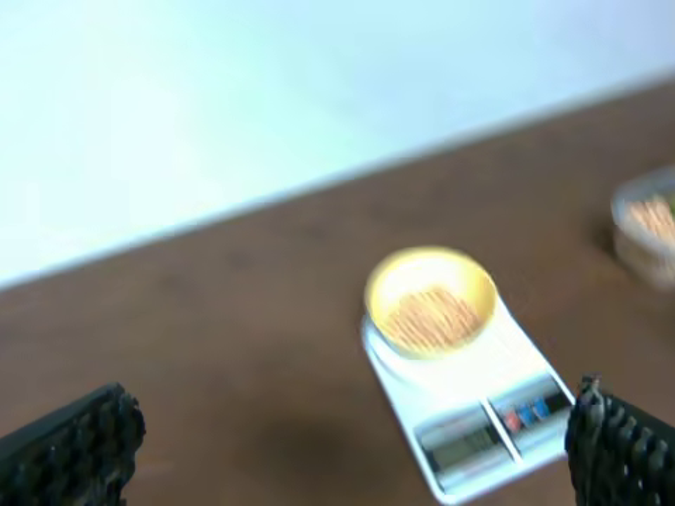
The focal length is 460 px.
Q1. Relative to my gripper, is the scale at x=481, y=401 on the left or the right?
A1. My answer: right.

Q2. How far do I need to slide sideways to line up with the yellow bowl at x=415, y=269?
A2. 0.06 meters right or so.

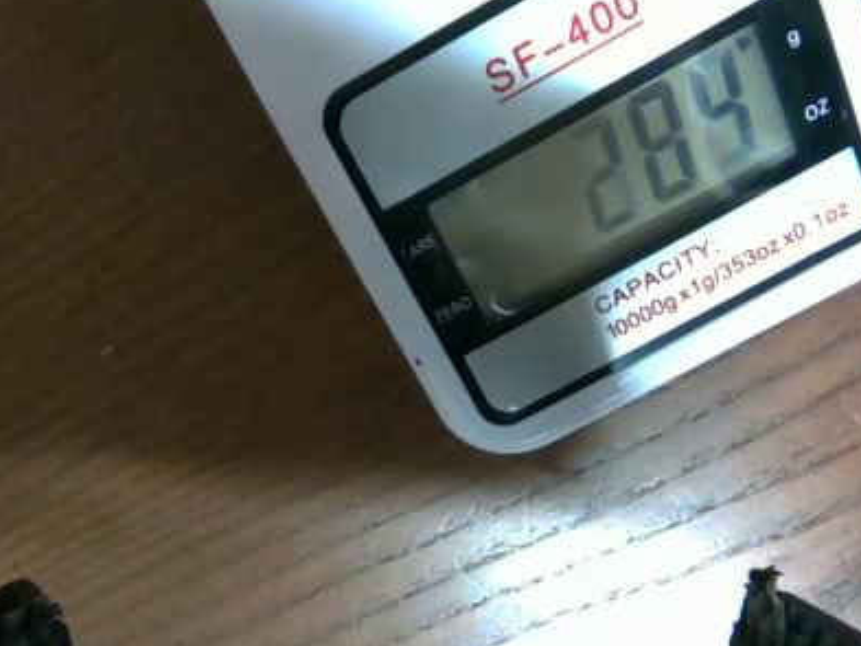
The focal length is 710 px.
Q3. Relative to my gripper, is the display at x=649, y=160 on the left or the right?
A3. My answer: right.

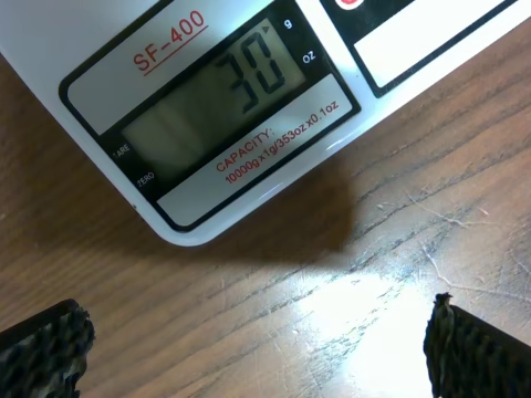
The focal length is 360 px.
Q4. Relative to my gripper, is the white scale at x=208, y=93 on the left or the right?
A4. My answer: left.

